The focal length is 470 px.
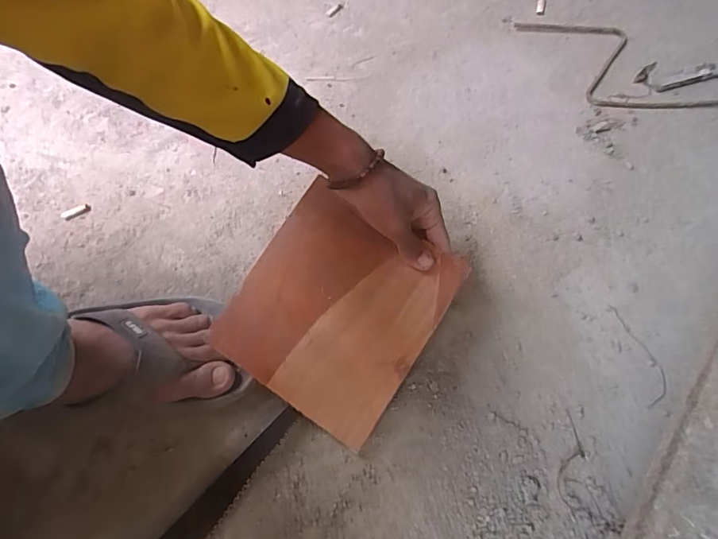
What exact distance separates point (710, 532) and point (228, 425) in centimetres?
38.1

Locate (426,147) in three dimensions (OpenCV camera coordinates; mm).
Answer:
(88, -158, 603)

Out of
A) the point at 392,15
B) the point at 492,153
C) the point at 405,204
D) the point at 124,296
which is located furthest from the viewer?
the point at 392,15

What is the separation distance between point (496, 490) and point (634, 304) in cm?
24.6

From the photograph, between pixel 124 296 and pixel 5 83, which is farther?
pixel 5 83

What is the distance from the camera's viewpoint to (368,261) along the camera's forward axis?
0.451 metres

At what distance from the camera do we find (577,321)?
19.20 inches

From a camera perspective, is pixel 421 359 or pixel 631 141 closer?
pixel 421 359

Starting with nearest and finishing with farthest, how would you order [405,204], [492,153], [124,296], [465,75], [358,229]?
1. [405,204]
2. [358,229]
3. [124,296]
4. [492,153]
5. [465,75]

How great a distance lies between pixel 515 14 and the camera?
27.98 inches

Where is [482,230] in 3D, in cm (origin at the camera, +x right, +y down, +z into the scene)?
(14.4, -4.6, 54.2)

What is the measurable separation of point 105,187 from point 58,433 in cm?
30.0

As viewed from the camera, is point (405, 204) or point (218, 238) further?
point (218, 238)

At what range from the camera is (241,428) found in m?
0.451

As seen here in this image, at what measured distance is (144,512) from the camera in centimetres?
42.6

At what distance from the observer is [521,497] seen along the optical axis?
0.412 metres

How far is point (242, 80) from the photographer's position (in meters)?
0.325

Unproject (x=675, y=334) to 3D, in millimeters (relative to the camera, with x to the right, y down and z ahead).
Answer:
(325, 67, 479)

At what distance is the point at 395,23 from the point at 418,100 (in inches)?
6.55

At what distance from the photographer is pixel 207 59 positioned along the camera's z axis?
1.010 ft

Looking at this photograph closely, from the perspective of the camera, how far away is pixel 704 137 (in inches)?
23.37

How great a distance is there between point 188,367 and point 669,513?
396 mm

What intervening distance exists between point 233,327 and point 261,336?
29mm
